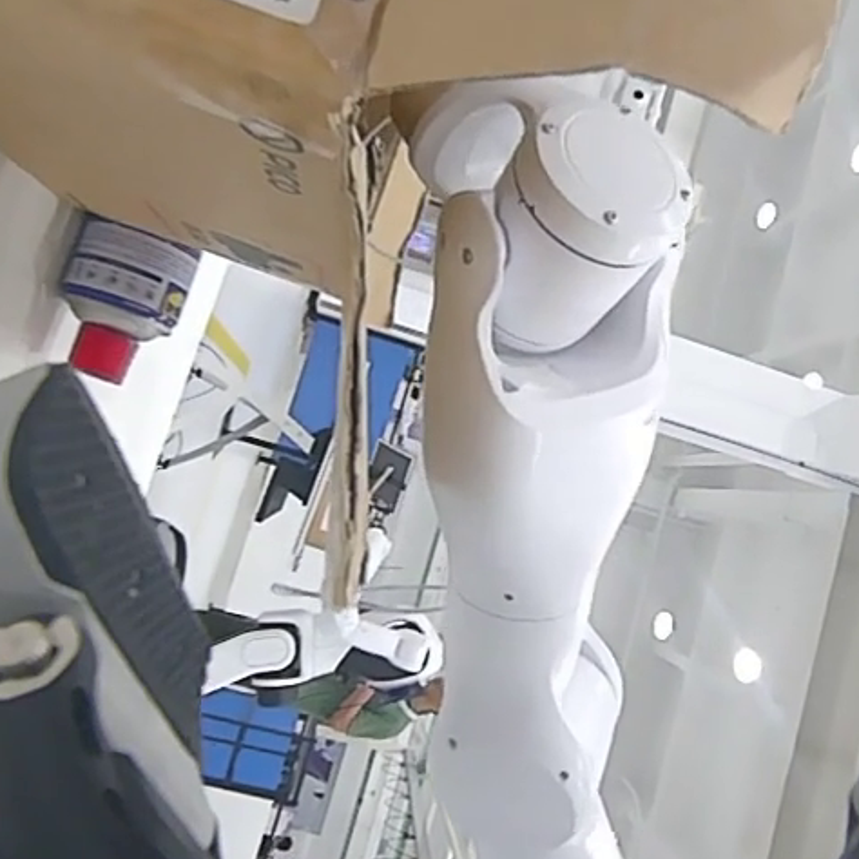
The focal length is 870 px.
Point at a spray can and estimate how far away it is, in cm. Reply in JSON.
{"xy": [122, 279], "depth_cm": 47.6}
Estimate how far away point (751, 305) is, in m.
6.804
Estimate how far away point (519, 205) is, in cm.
34.6
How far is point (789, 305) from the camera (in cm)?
646.1
